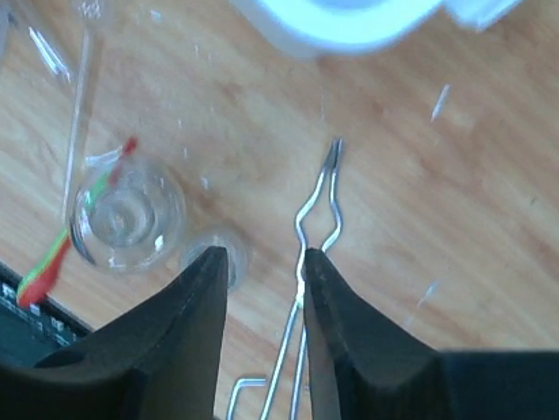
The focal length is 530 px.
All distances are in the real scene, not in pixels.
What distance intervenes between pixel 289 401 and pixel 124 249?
0.587ft

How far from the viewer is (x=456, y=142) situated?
40.1 centimetres

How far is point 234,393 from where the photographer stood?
0.405 meters

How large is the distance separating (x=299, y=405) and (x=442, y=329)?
0.125 metres

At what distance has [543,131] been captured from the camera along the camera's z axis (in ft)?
1.326

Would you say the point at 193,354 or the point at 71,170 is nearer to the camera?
the point at 193,354

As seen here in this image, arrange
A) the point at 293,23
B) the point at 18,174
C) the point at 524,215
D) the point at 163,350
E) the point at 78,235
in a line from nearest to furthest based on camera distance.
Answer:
the point at 163,350 → the point at 293,23 → the point at 78,235 → the point at 18,174 → the point at 524,215

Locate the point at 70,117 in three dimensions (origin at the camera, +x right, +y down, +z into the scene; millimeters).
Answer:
(-152, -67, 382)

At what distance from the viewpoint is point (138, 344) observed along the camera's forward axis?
82mm

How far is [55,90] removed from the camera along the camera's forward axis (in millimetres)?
380

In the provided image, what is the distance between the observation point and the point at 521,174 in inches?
15.99

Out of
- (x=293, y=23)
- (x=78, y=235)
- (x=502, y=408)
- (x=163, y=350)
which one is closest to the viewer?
(x=502, y=408)

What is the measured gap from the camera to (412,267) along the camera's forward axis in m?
0.407

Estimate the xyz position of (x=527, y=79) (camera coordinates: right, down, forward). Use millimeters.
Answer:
(191, -101, 400)

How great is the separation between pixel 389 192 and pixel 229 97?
14.0 cm

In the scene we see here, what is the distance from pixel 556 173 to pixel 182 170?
28.9 cm

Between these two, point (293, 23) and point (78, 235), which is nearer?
point (293, 23)

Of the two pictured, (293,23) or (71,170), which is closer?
(293,23)

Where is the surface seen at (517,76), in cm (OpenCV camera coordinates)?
(18.3, -10.3, 39.9)

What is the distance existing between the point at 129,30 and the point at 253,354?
0.256m

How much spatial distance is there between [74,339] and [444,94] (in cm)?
33.3

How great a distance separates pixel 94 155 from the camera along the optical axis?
385 millimetres

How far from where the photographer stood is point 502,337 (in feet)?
1.367
